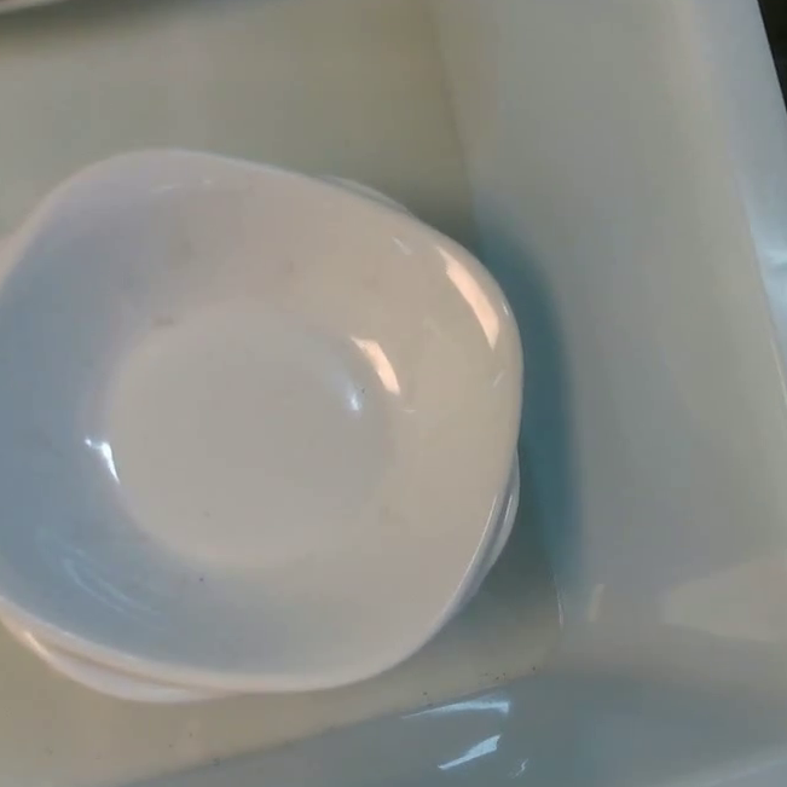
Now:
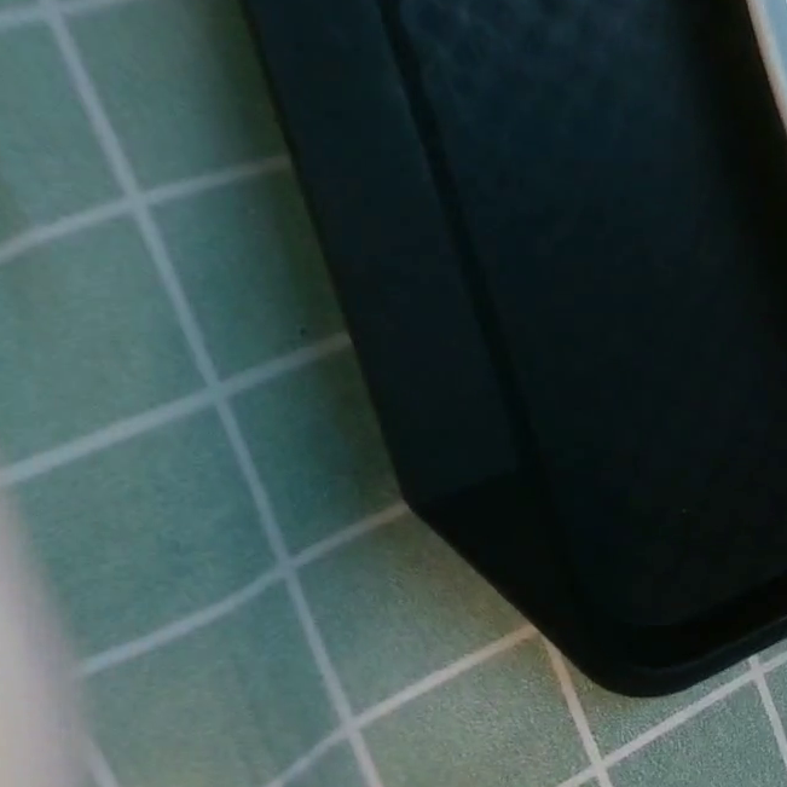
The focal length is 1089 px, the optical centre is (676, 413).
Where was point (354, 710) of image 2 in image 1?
out of view
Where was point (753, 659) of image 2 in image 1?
out of view
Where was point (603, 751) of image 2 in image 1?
out of view
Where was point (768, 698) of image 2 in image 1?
out of view
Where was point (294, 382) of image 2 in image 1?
hidden
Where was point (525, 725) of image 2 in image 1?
out of view
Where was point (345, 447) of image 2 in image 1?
out of view
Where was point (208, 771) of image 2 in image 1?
out of view
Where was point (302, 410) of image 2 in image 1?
out of view
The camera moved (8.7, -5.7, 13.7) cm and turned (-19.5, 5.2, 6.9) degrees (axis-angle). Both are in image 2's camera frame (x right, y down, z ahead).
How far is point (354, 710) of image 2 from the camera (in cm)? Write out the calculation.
Match in image 1: out of view, so can't triangulate
Depth by eye ≈ 24.5 cm
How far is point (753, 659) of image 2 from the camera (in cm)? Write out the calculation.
Match in image 1: out of view, so can't triangulate
Depth by eye ≈ 29.2 cm
